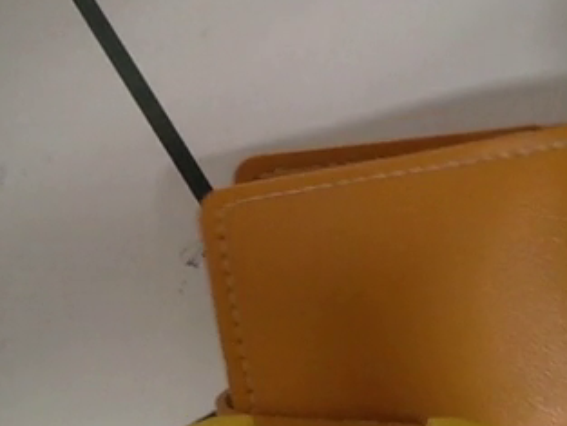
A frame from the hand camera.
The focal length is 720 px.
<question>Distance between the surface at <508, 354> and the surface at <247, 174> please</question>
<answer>0.057 m.</answer>
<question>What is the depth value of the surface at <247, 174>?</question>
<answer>0.138 m.</answer>
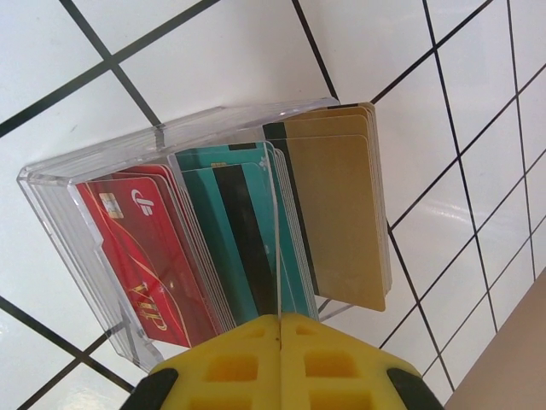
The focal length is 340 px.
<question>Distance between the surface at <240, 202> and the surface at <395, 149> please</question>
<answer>0.166 m.</answer>
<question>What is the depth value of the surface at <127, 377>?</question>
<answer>0.182 m.</answer>
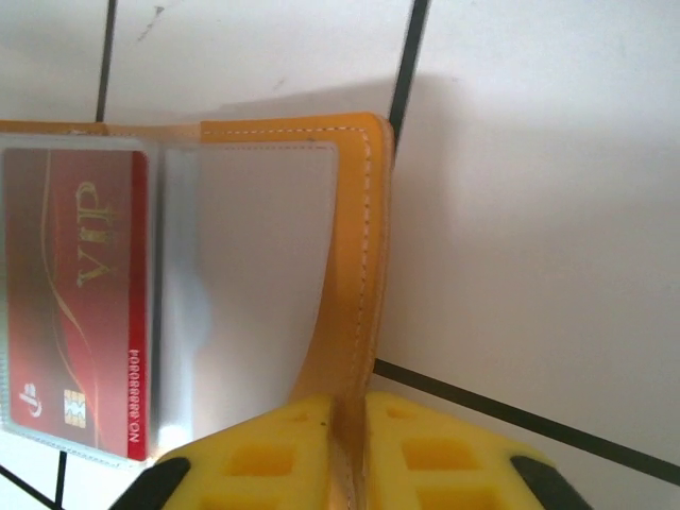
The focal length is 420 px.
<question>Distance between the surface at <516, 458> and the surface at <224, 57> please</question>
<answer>0.117 m.</answer>
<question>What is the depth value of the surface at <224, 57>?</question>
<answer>0.116 m.</answer>
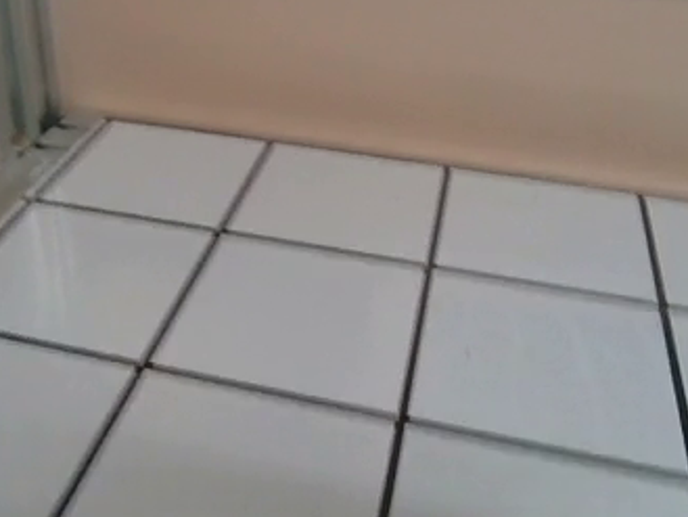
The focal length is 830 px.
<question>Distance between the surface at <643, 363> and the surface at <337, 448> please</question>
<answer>0.132 m.</answer>
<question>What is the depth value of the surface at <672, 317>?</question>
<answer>0.367 m.</answer>
